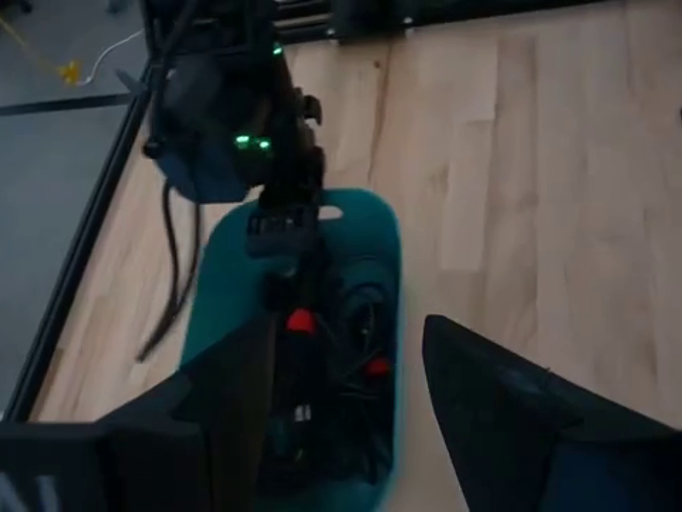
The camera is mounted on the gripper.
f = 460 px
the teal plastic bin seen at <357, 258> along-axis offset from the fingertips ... 12.1 in
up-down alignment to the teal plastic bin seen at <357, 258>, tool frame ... down: 3.5 in
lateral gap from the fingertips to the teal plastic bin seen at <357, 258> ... right: 1.1 in
